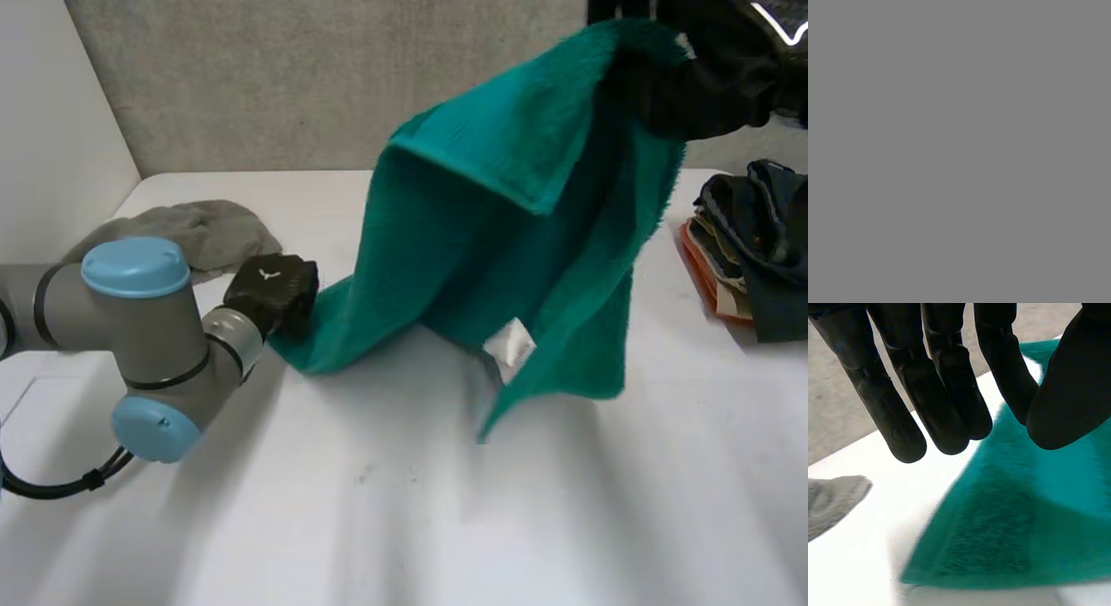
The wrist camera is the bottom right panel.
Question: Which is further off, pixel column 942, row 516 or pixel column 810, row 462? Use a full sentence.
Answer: Of the two, pixel column 942, row 516 and pixel column 810, row 462, the farther is pixel column 810, row 462.

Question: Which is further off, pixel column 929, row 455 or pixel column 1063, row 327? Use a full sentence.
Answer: Of the two, pixel column 929, row 455 and pixel column 1063, row 327, the farther is pixel column 1063, row 327.

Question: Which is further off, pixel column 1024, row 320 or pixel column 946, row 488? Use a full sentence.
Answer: Of the two, pixel column 1024, row 320 and pixel column 946, row 488, the farther is pixel column 1024, row 320.

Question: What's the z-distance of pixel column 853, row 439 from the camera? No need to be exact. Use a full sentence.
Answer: Pixel column 853, row 439 has a depth from the camera of 568 millimetres.

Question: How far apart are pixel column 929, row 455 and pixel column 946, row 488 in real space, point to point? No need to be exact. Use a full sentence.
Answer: The segment joining pixel column 929, row 455 and pixel column 946, row 488 has a length of 85 millimetres.

